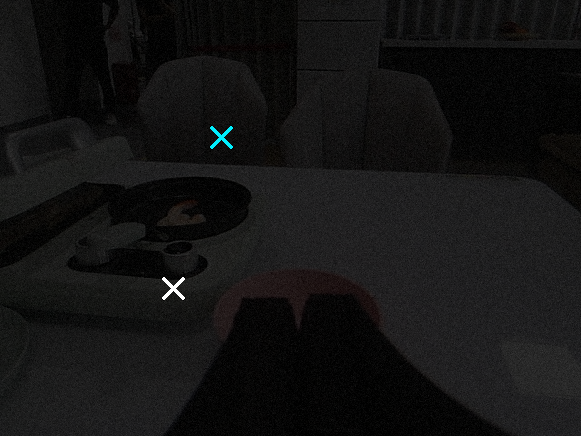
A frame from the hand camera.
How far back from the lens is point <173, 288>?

Roughly 38.7 centimetres

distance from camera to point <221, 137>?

Roughly 180.6 centimetres

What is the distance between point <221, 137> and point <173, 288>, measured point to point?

Roughly 147.3 centimetres

